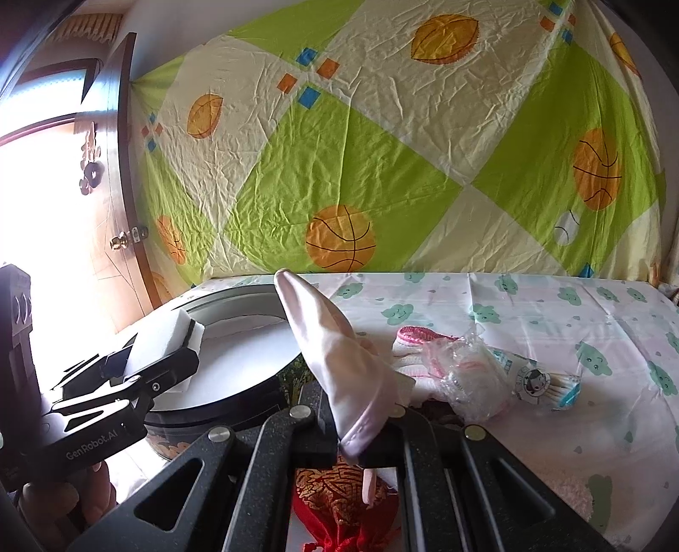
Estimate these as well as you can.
the pink-trimmed white sock at (411,339) to the red pouch at (339,500) dist: 0.141 metres
direct distance the cotton-swab pack at (547,382)–the pale pink cloth at (335,356): 0.181 metres
depth to the surface at (522,333): 0.262 metres
camera-to-cotton-swab pack at (547,382) distance: 0.147 metres
distance from camera to the red pouch at (339,500): 0.108 metres
the tin at (238,297) z-depth: 0.387 metres
the surface at (541,151) distance from viewpoint: 0.309 metres
the pale pink cloth at (335,356) z distance from camera: 0.082 metres
